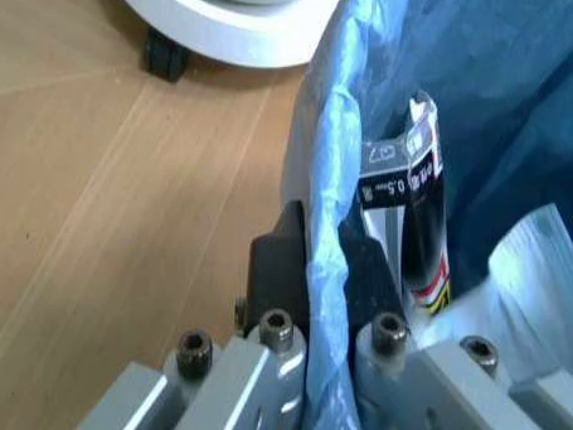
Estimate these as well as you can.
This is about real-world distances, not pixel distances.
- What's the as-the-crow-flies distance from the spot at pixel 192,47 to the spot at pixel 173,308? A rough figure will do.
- 225 mm.
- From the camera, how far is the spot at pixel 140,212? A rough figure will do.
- 453 mm.
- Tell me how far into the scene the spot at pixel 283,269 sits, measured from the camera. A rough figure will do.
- 109 mm.
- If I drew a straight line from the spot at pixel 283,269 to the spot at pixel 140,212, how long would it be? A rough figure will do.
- 381 mm.
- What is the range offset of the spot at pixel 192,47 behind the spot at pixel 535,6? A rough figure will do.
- 298 mm.
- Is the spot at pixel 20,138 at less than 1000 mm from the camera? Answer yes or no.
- Yes.
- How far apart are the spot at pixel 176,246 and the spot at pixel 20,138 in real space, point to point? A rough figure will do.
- 200 mm.
